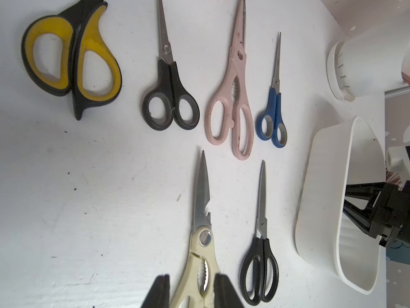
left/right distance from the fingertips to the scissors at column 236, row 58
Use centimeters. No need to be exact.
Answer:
6 right
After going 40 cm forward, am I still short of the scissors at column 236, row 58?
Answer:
no
